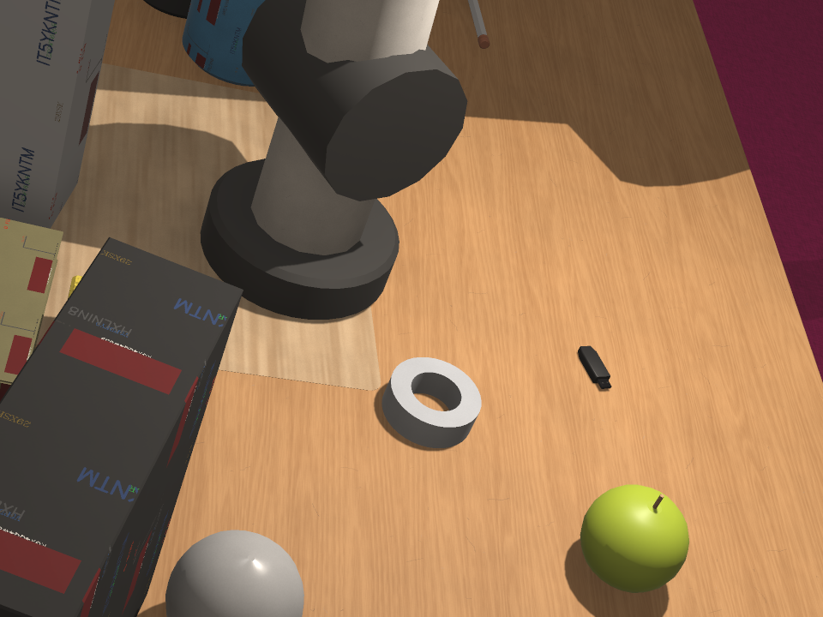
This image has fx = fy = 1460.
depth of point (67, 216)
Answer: 0.923 metres.
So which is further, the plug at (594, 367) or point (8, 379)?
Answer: The plug at (594, 367).
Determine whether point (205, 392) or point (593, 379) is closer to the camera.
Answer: Point (205, 392).
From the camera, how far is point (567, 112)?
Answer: 1.203 metres.
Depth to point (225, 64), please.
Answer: 1.068 metres.
